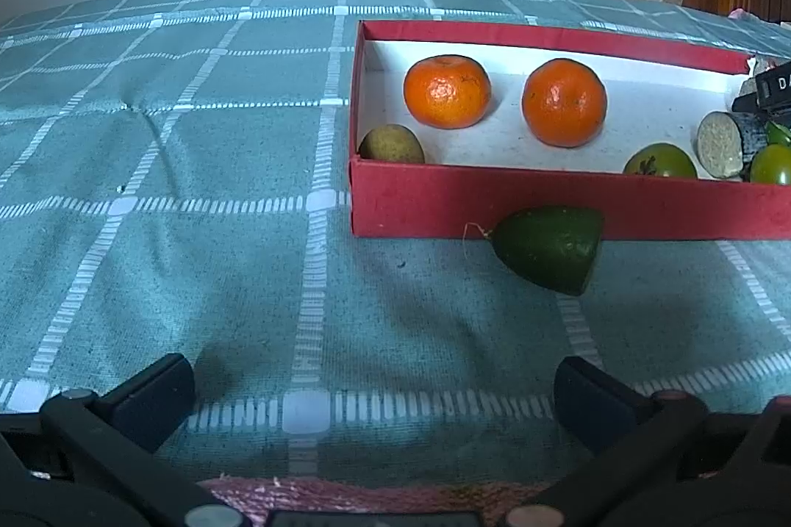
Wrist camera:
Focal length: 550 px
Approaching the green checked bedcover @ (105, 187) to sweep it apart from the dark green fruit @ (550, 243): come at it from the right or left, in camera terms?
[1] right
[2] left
1
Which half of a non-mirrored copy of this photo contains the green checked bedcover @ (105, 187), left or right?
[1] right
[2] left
2
